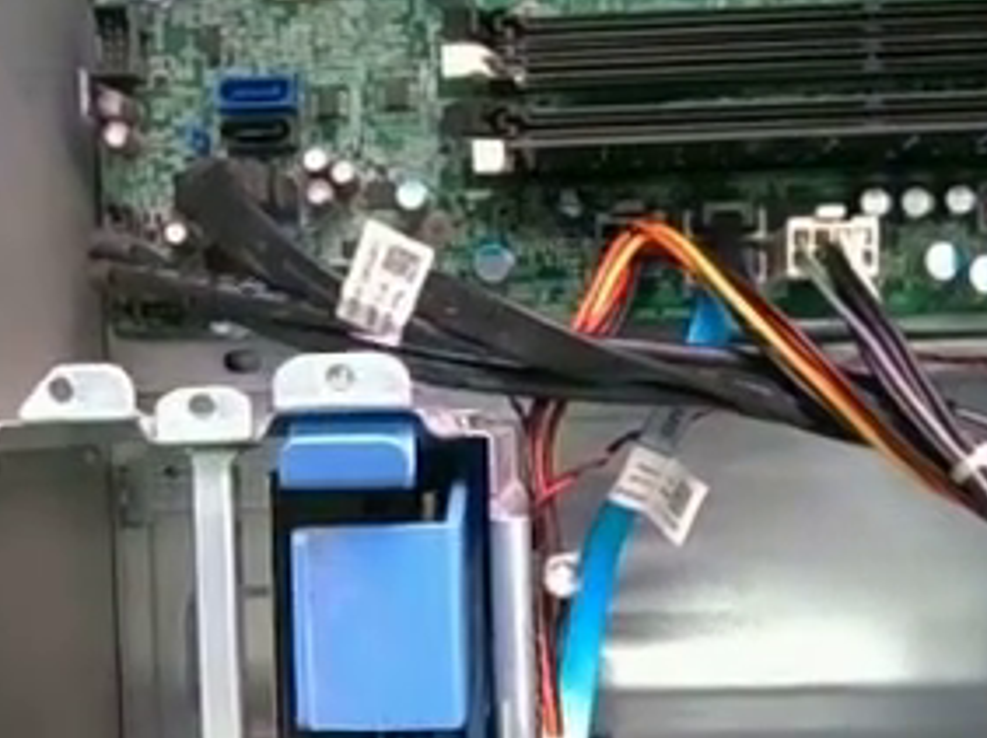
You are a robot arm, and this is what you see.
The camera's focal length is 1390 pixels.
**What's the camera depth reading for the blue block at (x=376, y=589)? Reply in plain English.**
About 7 inches.

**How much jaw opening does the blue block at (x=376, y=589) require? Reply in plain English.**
That'd be about 1 inch.

